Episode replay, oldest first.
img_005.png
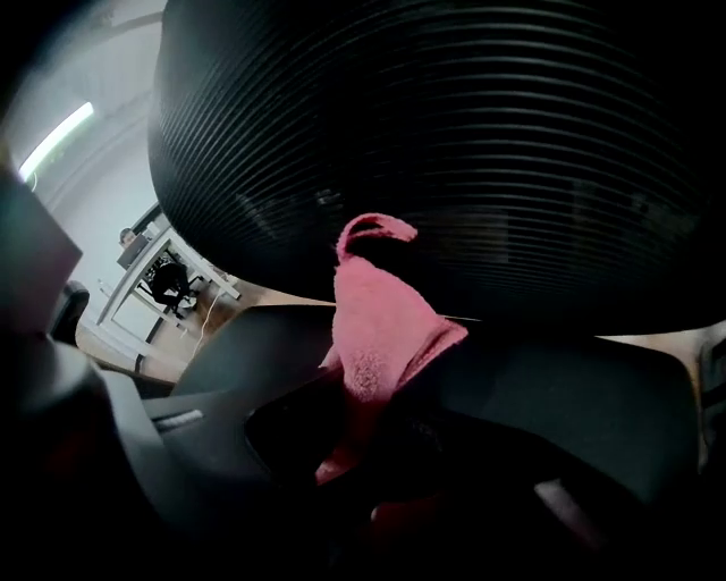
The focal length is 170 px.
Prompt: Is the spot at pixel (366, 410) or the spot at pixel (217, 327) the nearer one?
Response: the spot at pixel (366, 410)

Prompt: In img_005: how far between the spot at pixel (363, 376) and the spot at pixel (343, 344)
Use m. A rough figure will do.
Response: approx. 0.02 meters

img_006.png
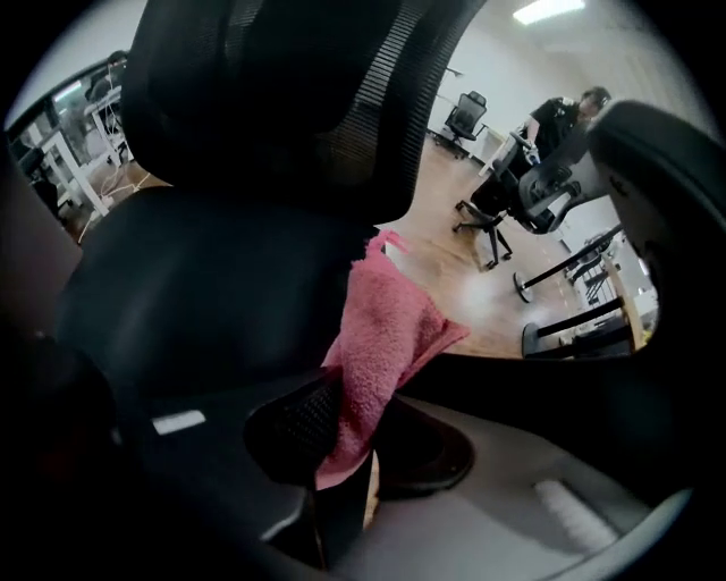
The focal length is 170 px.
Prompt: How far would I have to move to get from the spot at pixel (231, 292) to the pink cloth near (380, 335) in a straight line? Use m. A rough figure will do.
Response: approx. 0.14 meters

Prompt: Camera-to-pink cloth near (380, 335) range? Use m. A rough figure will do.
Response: approx. 0.09 meters

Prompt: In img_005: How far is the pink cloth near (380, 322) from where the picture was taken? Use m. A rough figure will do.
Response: approx. 0.09 meters

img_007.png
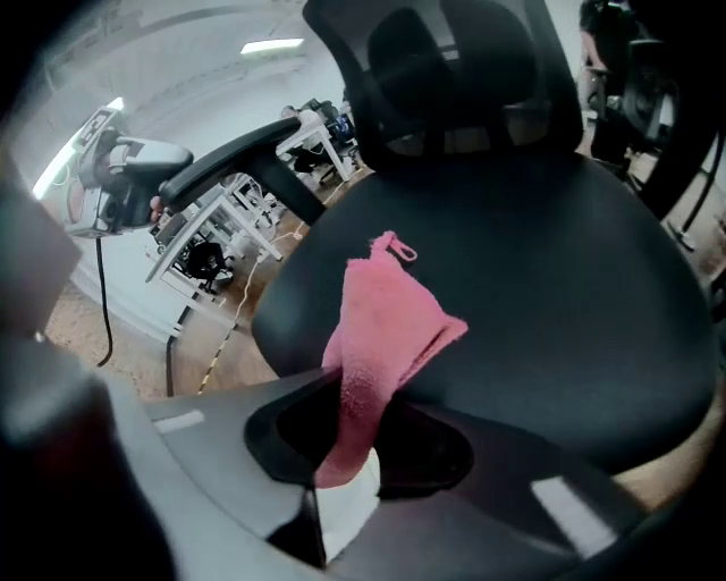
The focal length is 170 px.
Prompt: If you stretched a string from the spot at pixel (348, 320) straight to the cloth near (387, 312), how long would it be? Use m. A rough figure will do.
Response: approx. 0.02 meters

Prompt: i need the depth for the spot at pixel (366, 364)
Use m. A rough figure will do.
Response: approx. 0.08 meters

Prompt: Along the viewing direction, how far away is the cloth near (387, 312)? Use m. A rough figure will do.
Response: approx. 0.09 meters

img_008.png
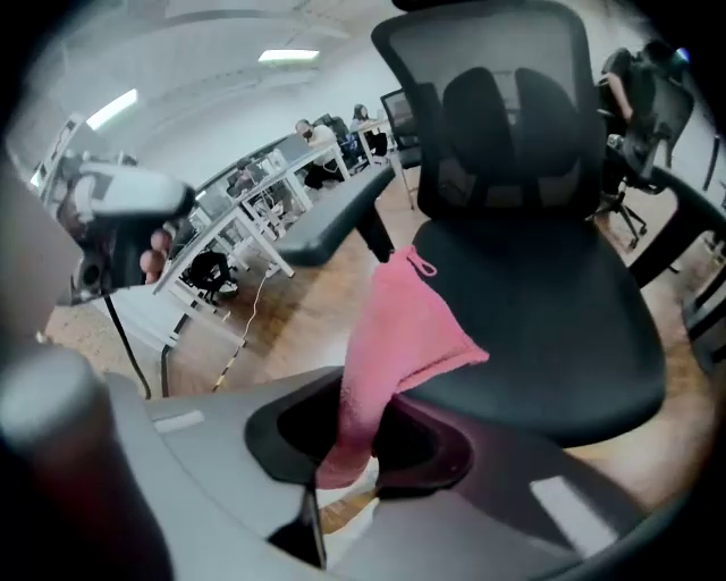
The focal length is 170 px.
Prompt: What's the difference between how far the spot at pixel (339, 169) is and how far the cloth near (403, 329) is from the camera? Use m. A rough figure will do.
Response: approx. 1.69 meters

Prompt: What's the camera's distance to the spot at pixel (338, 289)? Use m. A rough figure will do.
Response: approx. 1.14 meters

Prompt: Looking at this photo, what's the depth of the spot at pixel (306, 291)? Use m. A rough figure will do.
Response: approx. 1.26 meters

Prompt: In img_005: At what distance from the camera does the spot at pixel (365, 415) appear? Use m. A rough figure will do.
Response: approx. 0.08 meters

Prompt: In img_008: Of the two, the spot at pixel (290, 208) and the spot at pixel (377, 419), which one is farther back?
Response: the spot at pixel (290, 208)

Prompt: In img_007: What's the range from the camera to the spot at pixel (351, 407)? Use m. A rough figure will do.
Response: approx. 0.08 meters

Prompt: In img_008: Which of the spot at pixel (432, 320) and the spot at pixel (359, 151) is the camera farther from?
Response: the spot at pixel (359, 151)

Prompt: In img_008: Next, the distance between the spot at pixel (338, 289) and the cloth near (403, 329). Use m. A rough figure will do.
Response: approx. 1.06 meters

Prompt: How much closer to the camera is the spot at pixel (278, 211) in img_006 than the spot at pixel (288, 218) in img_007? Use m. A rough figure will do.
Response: 1.79 meters

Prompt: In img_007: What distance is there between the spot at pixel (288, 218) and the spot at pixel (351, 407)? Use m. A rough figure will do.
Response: approx. 2.33 meters

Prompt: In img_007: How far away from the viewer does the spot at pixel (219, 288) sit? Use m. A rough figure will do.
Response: approx. 1.82 meters

